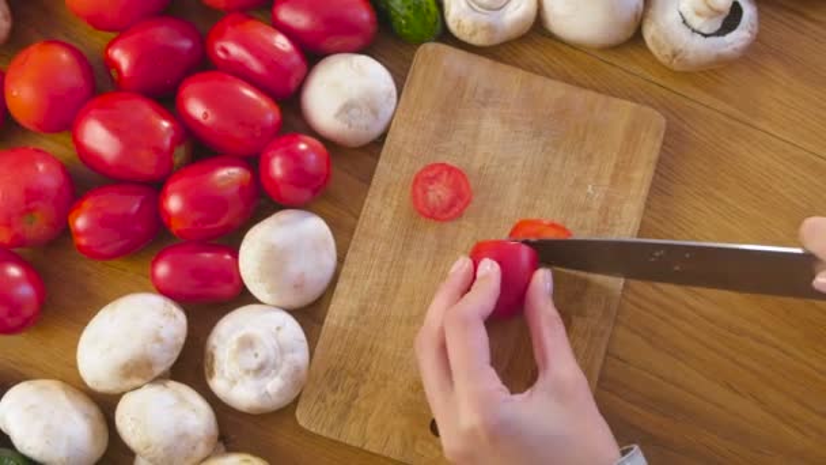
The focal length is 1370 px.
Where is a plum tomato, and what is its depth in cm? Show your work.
Pixel: (228, 113)
Endpoints: (178, 89), (275, 136)
Span in pixels = sqrt((275 - 178)^2 + (136 - 89)^2) = 108 px
Actual span ≈ 5.8 cm
Distance = focal length * actual span / span in pixels = 1370 * 5.8 / 108 = 73.6 cm
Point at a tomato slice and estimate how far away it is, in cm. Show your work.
Pixel: (538, 230)
Endpoints: (511, 230), (572, 234)
Span in pixels = sqrt((572 - 511)^2 + (234 - 230)^2) = 61 px
Actual span ≈ 3.3 cm
Distance = focal length * actual span / span in pixels = 1370 * 3.3 / 61 = 74.1 cm
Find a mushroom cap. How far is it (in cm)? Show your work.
Pixel: (131, 343)
Endpoints: (82, 377), (180, 307)
Span in pixels = sqrt((180 - 82)^2 + (377 - 307)^2) = 120 px
Actual span ≈ 6.4 cm
Distance = focal length * actual span / span in pixels = 1370 * 6.4 / 120 = 73.1 cm
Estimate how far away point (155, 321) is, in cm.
73.3
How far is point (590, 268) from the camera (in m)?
0.738
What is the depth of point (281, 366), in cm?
73.5
